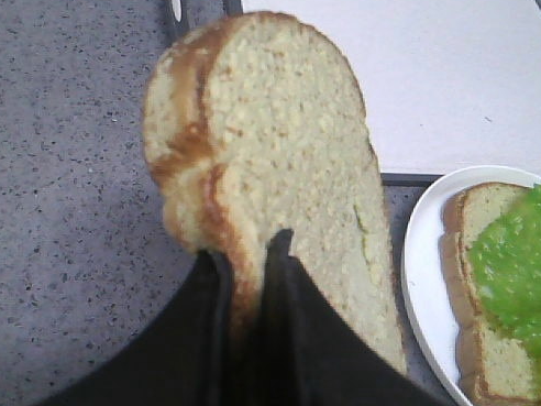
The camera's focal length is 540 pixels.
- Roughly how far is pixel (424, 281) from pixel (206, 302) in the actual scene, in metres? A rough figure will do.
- 0.26 m.
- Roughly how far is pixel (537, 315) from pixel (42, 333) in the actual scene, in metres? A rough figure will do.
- 0.26 m.
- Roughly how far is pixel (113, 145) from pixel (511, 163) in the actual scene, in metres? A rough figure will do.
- 0.28 m.
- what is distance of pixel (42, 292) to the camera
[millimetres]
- 262 mm.
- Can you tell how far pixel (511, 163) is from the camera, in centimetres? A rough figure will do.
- 40 cm.
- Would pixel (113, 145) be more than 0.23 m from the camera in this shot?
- Yep.
